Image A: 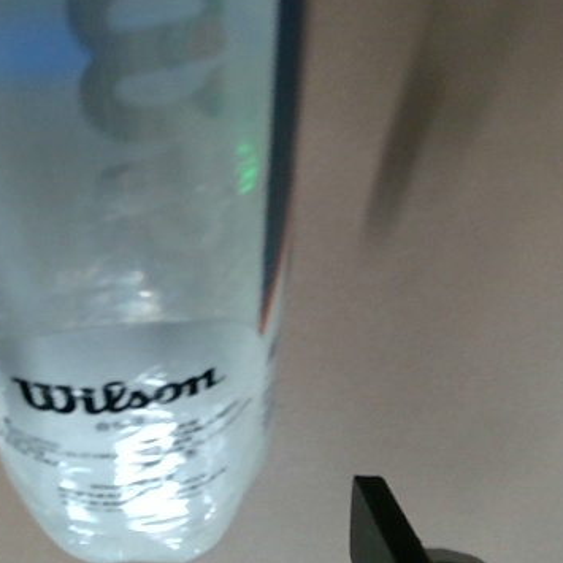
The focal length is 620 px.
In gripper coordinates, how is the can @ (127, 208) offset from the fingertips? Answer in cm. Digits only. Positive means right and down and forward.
0.0, -7.8, -7.9
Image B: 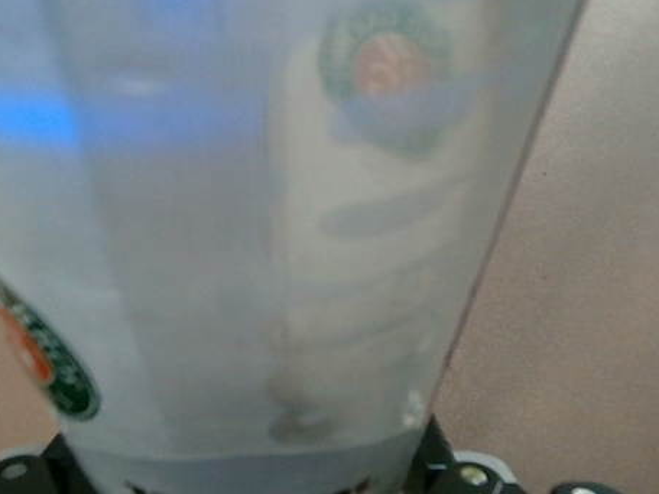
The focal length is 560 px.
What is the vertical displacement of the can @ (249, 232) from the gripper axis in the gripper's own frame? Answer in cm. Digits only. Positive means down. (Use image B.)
-6.9
